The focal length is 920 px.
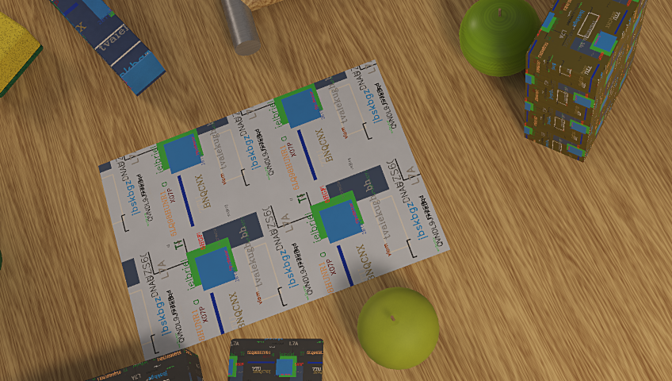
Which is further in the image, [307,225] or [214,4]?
[214,4]

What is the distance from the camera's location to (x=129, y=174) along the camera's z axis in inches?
36.03

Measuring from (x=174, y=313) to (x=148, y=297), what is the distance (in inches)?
1.25

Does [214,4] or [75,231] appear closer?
[75,231]

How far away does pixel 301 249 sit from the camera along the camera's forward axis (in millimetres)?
855

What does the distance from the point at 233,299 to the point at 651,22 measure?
1.546 feet

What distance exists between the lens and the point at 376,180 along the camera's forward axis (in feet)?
2.839

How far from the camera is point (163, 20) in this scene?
38.30 inches

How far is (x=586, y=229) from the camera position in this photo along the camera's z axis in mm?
813

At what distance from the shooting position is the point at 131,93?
948 mm

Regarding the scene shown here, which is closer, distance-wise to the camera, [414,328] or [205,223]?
[414,328]

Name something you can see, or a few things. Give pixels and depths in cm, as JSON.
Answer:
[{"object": "box", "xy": [578, 71], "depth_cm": 69.2}]

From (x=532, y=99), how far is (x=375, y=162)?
170 millimetres

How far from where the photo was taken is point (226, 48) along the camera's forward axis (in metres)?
0.946

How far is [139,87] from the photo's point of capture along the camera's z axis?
3.071 feet

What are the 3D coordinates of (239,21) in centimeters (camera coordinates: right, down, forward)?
(-9.7, -17.0, 92.4)

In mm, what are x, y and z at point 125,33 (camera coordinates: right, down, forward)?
(-211, -157, 923)

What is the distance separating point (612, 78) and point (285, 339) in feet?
1.182
